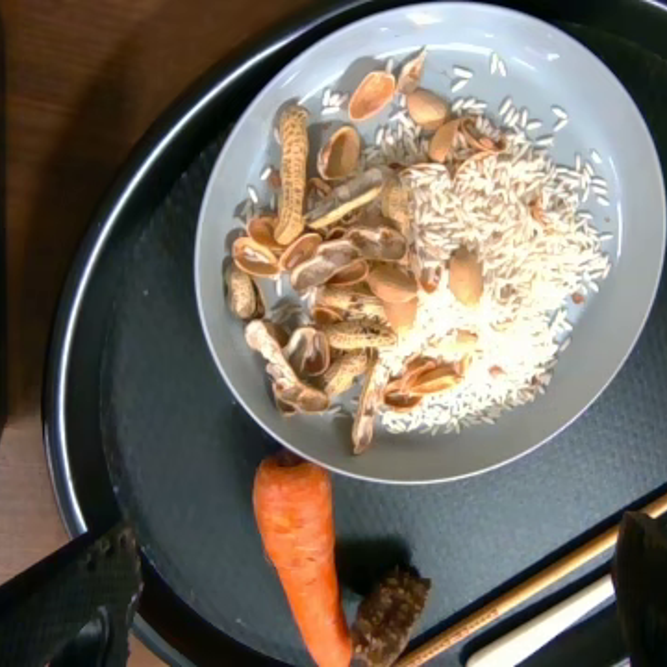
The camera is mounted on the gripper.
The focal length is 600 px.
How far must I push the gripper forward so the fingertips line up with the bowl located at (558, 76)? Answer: About 169 mm.
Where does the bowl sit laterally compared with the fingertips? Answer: Right by 66 mm.
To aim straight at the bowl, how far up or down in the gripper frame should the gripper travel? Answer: Up by 60 mm.
